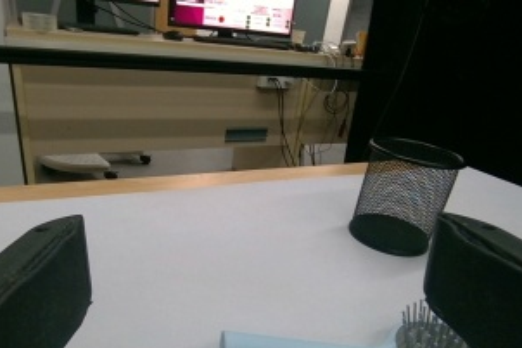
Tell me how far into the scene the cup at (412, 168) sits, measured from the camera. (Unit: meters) 0.339 m
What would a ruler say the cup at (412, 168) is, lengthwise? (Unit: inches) 4.9 in
